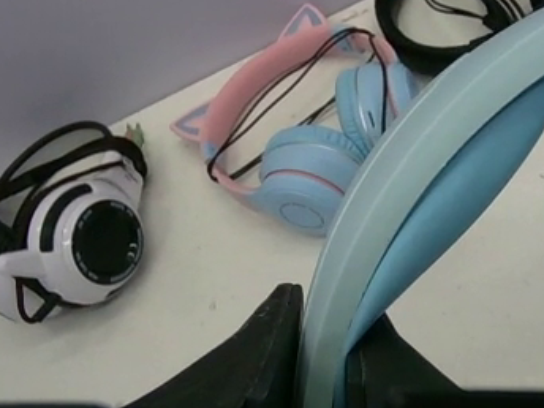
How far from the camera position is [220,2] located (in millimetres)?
561

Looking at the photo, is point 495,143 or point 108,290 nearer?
point 495,143

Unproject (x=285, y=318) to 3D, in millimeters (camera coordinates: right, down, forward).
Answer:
(3, 22, 117)

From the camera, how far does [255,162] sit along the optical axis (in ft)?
1.716

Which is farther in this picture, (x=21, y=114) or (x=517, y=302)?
(x=21, y=114)

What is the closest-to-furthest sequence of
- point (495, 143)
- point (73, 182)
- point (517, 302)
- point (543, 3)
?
1. point (495, 143)
2. point (517, 302)
3. point (543, 3)
4. point (73, 182)

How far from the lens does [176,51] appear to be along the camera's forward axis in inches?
23.39

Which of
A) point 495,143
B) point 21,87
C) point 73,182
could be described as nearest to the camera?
point 495,143

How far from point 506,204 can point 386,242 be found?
1.154ft

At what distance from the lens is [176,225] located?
544 mm

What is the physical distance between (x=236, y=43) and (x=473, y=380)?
0.381 metres

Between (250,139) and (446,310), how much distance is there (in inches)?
9.10

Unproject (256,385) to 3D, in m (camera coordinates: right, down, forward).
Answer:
(-0.002, 0.025, 0.086)

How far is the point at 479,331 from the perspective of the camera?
1.269ft

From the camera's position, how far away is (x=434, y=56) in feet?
1.539

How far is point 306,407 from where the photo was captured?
103 millimetres

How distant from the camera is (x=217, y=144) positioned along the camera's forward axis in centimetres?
53.4

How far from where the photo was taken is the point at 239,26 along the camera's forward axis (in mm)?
584

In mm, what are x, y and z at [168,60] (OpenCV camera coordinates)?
(-95, -133, 601)

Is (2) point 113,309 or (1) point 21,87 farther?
(1) point 21,87

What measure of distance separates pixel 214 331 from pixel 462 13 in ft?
1.069

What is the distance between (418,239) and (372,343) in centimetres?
1.9

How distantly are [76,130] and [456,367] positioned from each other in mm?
416
